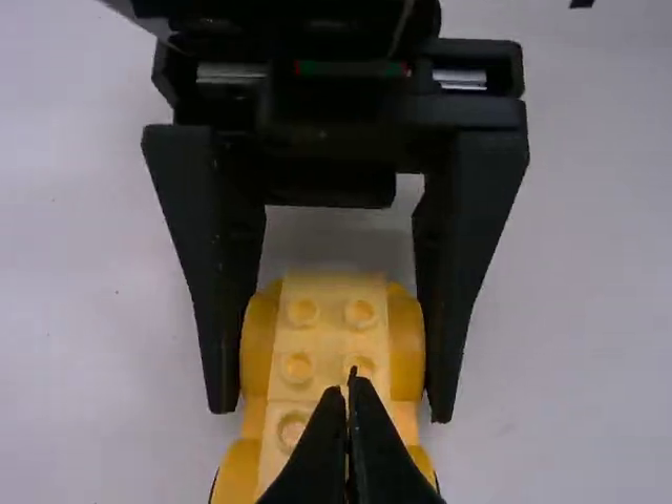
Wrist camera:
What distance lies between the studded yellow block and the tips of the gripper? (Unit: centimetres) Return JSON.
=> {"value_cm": 2.5}
